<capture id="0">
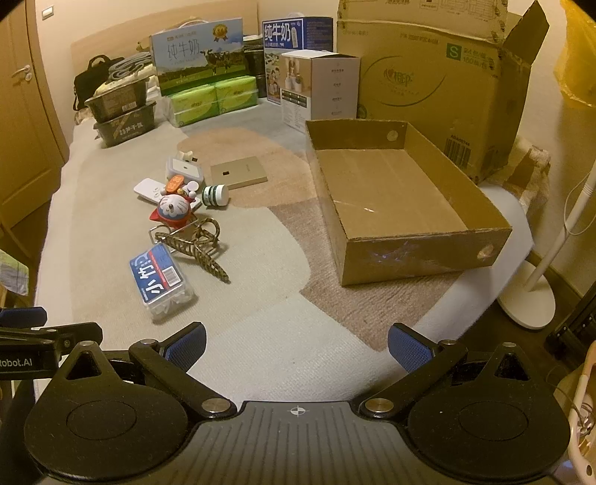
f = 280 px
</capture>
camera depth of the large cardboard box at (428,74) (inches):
15.1
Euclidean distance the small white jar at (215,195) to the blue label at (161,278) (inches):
6.3
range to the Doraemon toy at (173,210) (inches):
12.5
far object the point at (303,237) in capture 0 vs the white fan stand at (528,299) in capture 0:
white fan stand at (528,299) in capture 0
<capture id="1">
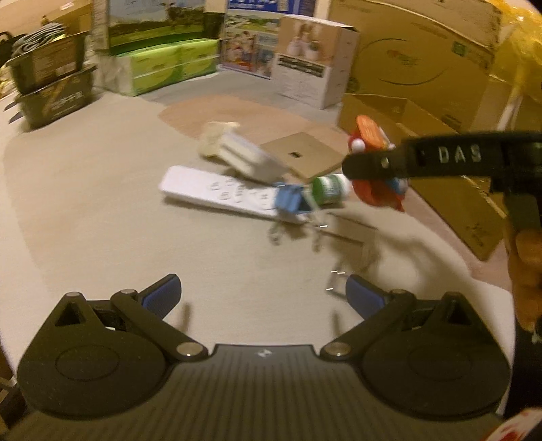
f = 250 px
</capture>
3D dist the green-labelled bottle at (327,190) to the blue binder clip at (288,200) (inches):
2.2
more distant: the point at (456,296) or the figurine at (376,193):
figurine at (376,193)
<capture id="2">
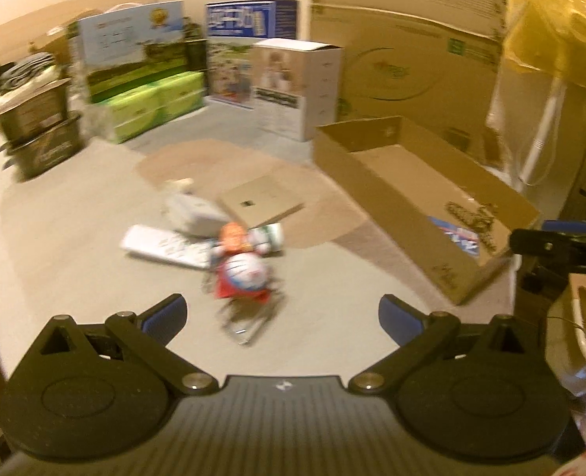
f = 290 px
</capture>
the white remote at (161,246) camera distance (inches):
12.3
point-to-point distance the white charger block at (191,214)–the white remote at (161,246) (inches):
2.2
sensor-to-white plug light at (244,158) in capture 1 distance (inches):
9.3
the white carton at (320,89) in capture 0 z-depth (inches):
19.6
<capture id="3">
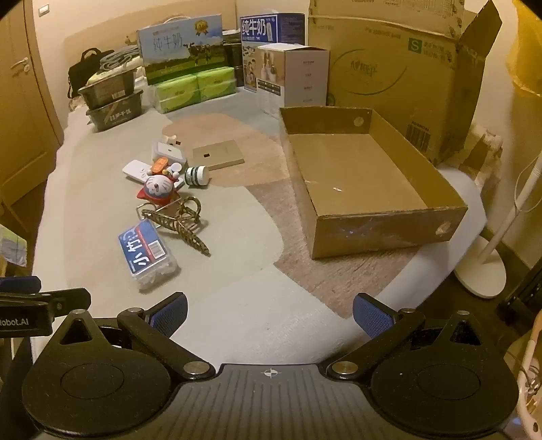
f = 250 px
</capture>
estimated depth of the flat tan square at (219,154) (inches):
17.7
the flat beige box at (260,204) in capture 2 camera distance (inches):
15.3
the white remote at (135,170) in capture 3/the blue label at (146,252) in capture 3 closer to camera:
blue label
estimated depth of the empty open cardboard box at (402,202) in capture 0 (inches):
15.6
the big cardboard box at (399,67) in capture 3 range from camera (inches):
14.4
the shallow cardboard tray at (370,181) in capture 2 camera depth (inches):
14.4
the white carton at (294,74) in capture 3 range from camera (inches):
19.1
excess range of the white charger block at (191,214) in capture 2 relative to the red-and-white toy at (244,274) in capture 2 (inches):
2.3
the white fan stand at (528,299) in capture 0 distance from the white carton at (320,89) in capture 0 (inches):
38.3
